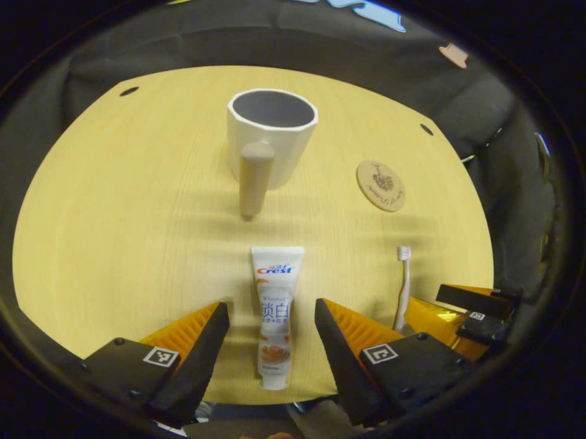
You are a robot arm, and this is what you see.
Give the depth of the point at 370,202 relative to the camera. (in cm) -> That's 26 cm.
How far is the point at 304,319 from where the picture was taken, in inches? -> The depth is 7 in.
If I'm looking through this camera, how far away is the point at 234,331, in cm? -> Maybe 15 cm.
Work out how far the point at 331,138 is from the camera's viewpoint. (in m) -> Looks like 0.29 m.
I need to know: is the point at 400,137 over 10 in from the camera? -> Yes
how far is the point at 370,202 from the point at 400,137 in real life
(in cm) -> My estimate is 27 cm.
